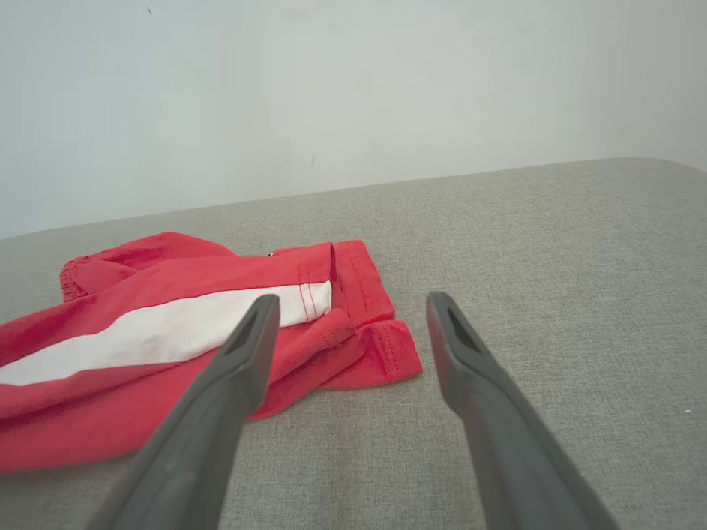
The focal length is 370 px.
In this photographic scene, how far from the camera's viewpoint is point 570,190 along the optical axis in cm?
37.7

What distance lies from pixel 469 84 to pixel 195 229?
1.493 feet

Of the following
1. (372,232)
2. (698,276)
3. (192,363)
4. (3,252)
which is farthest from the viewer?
(3,252)

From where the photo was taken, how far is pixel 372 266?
0.283 metres

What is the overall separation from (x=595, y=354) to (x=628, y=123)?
559mm

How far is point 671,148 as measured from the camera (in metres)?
0.590

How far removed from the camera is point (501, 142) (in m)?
0.612

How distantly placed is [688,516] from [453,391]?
0.499ft

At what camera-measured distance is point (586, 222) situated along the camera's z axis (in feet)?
1.030

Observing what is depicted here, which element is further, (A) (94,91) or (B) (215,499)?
(A) (94,91)

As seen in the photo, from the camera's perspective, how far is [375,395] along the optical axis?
202mm

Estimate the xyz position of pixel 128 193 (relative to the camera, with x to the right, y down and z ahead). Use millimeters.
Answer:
(-426, -135, 716)

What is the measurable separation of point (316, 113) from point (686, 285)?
0.544 metres

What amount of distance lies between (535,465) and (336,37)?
62.7 centimetres

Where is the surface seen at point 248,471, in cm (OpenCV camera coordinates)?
(-5.4, 10.7, 18.2)

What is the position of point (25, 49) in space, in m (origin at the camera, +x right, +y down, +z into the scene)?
(-0.528, -0.347, 0.605)

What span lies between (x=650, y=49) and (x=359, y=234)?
0.548m

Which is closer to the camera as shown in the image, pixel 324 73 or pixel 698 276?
pixel 698 276

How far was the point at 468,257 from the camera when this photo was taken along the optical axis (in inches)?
11.48

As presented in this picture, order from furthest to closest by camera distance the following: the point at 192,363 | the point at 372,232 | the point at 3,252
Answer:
the point at 3,252 → the point at 372,232 → the point at 192,363

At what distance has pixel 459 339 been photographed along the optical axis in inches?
3.61

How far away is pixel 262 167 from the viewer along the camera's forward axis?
2.192ft

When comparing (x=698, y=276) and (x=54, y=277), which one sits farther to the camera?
(x=54, y=277)
